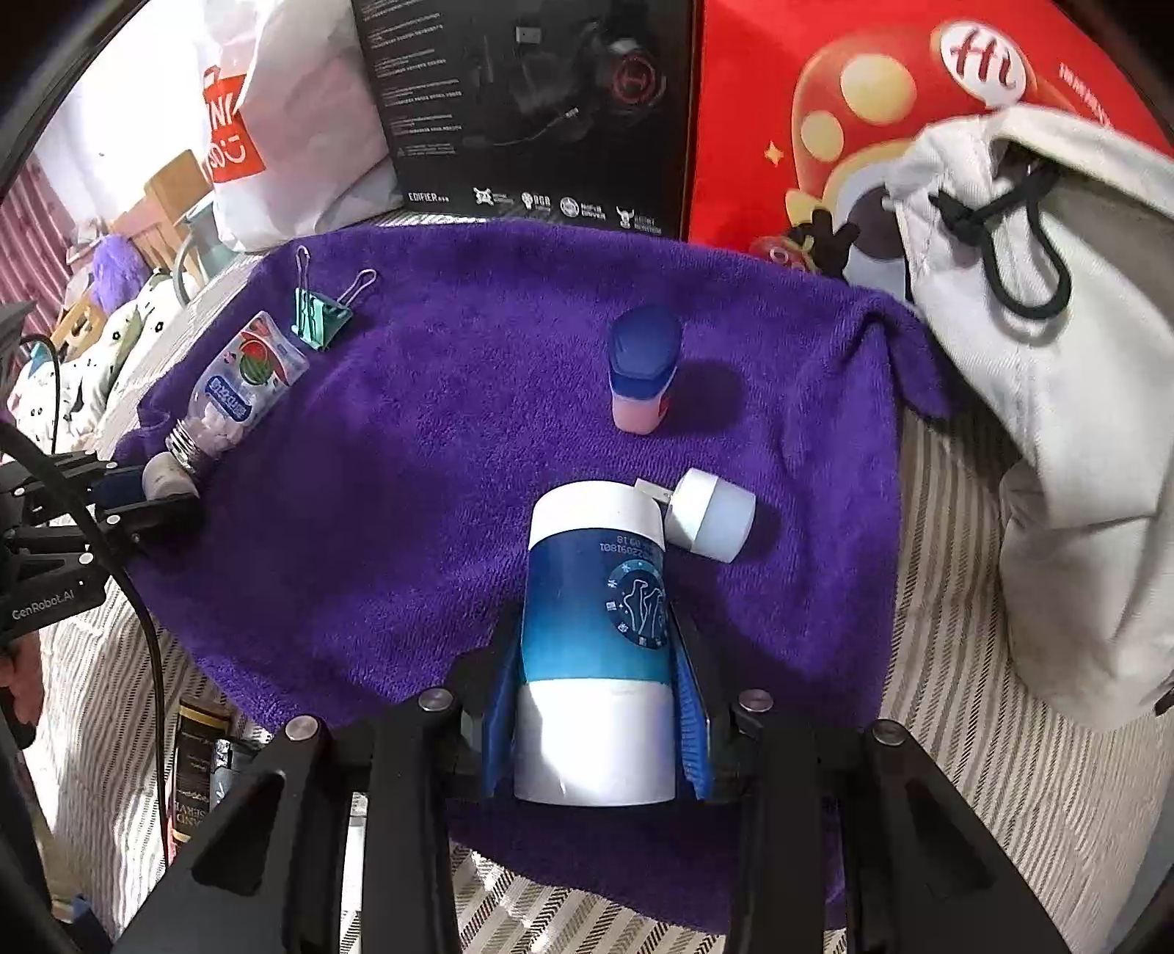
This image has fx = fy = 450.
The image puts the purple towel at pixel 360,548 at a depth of 14.1 cm.
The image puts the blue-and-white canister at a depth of 8.1 cm.
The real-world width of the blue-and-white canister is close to 3.2 cm.
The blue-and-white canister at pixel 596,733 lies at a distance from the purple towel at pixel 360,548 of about 10.6 cm.
